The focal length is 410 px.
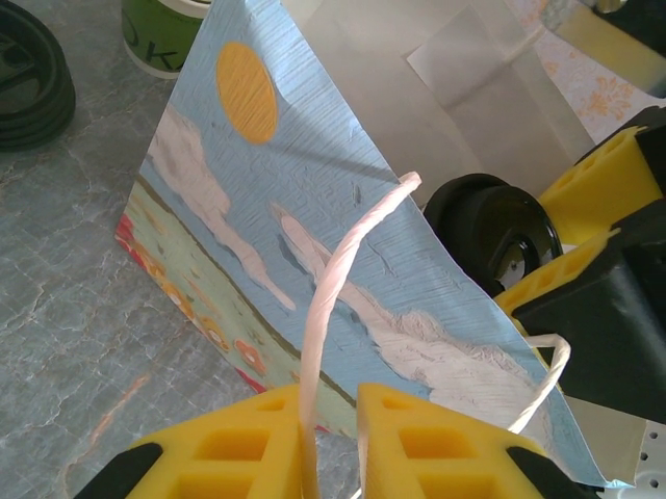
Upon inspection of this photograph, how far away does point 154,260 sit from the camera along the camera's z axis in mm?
291

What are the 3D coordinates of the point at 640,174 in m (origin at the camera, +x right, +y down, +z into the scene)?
(0.126, -0.031, 0.163)

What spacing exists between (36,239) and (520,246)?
1.031 feet

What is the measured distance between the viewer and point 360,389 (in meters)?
0.085

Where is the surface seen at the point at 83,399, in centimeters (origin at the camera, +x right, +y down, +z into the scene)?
(-17.0, 10.4, 28.2)

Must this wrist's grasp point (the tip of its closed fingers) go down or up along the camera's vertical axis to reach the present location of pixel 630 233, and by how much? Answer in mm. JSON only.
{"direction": "up", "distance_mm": 39}

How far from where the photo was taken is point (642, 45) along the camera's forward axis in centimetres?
10.2

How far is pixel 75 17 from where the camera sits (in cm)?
34.3

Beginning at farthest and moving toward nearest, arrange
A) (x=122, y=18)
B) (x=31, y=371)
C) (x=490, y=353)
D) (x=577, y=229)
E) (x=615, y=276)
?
(x=122, y=18) > (x=31, y=371) > (x=577, y=229) > (x=490, y=353) > (x=615, y=276)

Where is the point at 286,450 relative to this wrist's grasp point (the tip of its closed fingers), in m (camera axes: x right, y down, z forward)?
(-0.008, -0.004, -0.031)

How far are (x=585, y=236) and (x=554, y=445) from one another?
97mm

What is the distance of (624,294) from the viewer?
0.332 feet

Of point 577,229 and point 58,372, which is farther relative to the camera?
point 58,372

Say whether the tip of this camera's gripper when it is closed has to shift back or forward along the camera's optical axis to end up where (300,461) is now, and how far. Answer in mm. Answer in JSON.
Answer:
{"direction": "back", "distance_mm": 21}

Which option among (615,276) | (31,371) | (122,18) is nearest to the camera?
(615,276)

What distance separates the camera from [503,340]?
124 mm

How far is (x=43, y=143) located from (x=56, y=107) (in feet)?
0.110

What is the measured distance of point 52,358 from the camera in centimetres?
27.9

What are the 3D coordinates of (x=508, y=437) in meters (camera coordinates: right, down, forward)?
(0.029, 0.030, 0.066)

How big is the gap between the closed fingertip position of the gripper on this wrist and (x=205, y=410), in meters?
0.265

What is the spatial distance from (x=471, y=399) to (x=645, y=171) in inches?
4.51

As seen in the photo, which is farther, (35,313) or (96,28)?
(96,28)

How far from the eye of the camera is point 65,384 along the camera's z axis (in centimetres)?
27.9

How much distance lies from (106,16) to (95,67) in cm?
5.5

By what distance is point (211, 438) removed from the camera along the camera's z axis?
6.9 centimetres

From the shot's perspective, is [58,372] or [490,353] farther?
[58,372]

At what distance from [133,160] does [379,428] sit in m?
0.338
